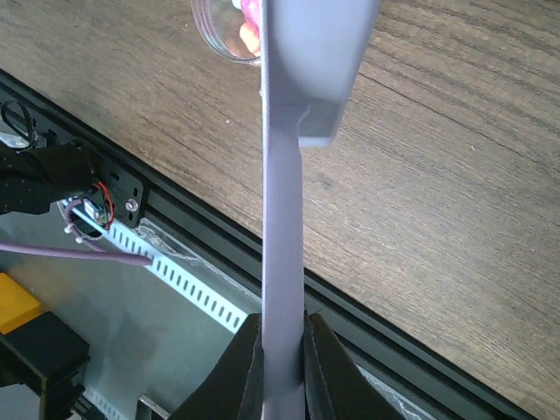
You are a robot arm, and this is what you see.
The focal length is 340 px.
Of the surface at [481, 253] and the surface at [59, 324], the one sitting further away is the surface at [59, 324].
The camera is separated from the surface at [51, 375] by 19.7 inches.
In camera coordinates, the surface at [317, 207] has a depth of 12.3 inches.
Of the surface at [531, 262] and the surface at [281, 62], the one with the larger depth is the surface at [531, 262].
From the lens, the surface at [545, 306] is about 10.0 inches away.
